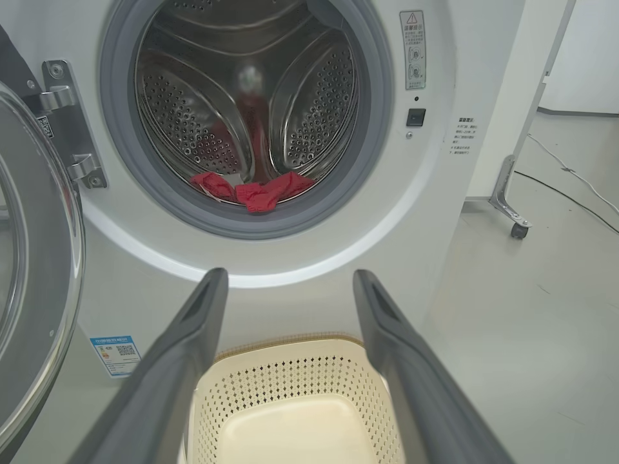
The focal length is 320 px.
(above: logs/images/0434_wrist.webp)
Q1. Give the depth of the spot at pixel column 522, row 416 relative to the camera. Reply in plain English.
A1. In this image, the depth of the spot at pixel column 522, row 416 is roughly 53.8 centimetres.

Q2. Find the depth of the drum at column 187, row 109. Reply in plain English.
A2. The distance from the camera to the drum at column 187, row 109 is 68.5 centimetres.

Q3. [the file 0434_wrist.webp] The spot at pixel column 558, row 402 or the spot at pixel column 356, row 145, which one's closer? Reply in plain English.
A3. Checking the spot at pixel column 356, row 145 against the spot at pixel column 558, row 402, the one with less depth is the spot at pixel column 356, row 145.

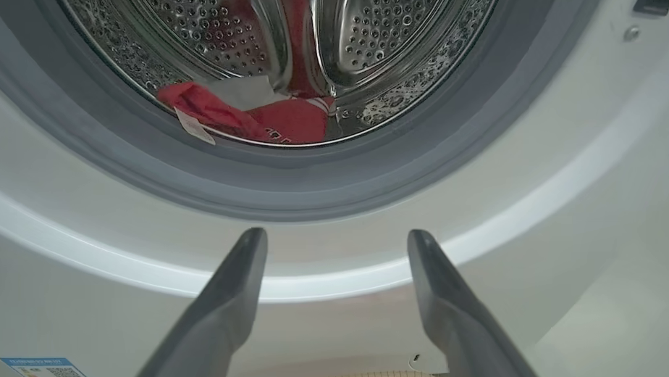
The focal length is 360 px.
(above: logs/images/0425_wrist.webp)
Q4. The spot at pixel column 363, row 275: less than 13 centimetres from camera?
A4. No.

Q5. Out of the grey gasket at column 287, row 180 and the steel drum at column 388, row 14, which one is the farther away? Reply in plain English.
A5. Comparing the steel drum at column 388, row 14 and the grey gasket at column 287, row 180, the more distant object is the steel drum.

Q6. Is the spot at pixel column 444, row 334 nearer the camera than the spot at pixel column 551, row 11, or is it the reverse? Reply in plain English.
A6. Between the spot at pixel column 444, row 334 and the spot at pixel column 551, row 11, the one closer to the camera is the spot at pixel column 444, row 334.

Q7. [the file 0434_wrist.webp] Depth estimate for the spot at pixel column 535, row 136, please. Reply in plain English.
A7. The camera is separated from the spot at pixel column 535, row 136 by 213.7 centimetres.

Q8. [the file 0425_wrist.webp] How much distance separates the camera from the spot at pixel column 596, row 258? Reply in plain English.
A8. The spot at pixel column 596, row 258 lies at roughly 29.5 centimetres from the camera.

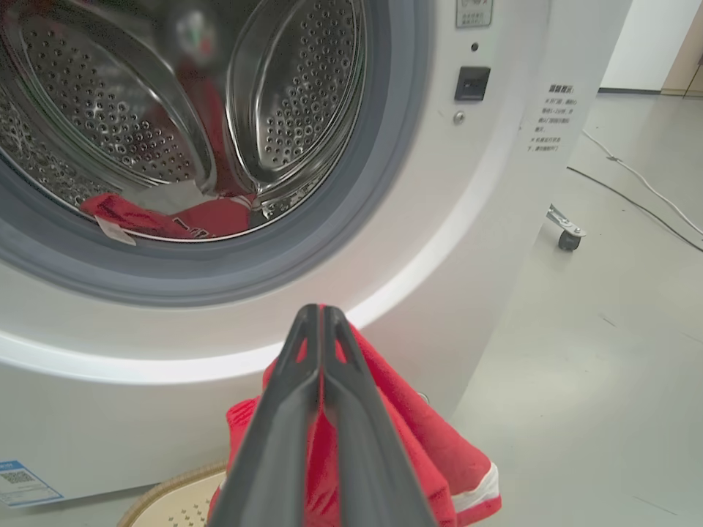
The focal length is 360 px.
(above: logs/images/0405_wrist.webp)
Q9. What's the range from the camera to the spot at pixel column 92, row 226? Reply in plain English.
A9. From the look of it, the spot at pixel column 92, row 226 is 27.2 centimetres from the camera.

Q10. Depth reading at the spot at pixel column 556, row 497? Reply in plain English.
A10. The range from the camera to the spot at pixel column 556, row 497 is 46.6 centimetres.

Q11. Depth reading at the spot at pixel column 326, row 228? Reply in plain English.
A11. From the viewpoint of this photo, the spot at pixel column 326, row 228 is 27.5 centimetres away.

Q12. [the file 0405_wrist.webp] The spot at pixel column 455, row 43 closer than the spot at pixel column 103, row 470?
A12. Yes.

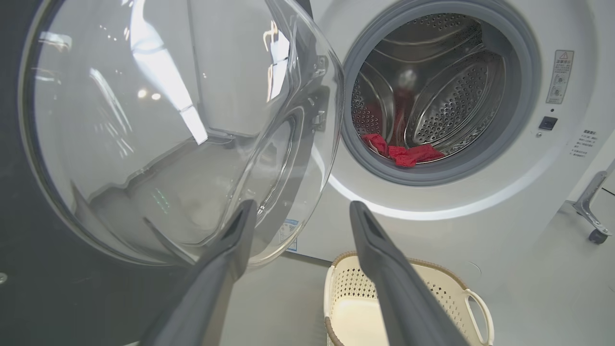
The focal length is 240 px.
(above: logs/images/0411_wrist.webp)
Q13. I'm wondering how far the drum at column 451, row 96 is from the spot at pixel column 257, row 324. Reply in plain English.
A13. In the real scene, the spot at pixel column 257, row 324 and the drum at column 451, row 96 are separated by 78.5 centimetres, point to point.

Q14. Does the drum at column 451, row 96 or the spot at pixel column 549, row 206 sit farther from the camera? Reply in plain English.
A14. For the drum at column 451, row 96 versus the spot at pixel column 549, row 206, the deeper object is the drum at column 451, row 96.

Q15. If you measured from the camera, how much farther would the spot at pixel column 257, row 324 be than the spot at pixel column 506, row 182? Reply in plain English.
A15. Subtracting the depth of the spot at pixel column 506, row 182 from that of the spot at pixel column 257, row 324 gives 7.3 centimetres.

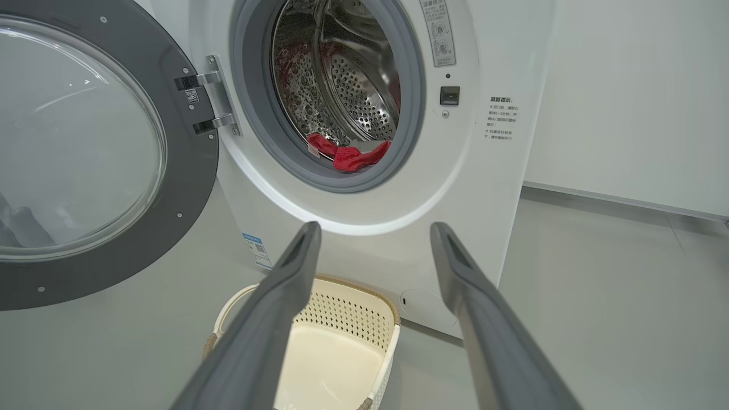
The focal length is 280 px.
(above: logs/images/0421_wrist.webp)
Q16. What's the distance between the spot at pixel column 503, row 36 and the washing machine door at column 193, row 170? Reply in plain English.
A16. The washing machine door at column 193, row 170 lies at a distance from the spot at pixel column 503, row 36 of about 47.5 centimetres.

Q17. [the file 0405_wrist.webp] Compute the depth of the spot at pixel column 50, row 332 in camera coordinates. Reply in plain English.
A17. Relative to the camera, the spot at pixel column 50, row 332 sits at a depth of 25.7 centimetres.

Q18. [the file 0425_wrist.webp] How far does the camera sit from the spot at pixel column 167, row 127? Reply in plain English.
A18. Measured from the camera, the spot at pixel column 167, row 127 is 24.7 centimetres away.

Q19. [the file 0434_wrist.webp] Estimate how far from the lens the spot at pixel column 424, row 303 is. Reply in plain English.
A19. The distance from the camera to the spot at pixel column 424, row 303 is 55.1 centimetres.

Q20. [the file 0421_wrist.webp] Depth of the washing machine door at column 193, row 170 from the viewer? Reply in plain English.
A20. From the lens, the washing machine door at column 193, row 170 is about 46.9 centimetres away.

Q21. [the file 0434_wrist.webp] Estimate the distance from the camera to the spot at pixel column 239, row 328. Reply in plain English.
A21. The picture puts the spot at pixel column 239, row 328 at a depth of 49.8 centimetres.

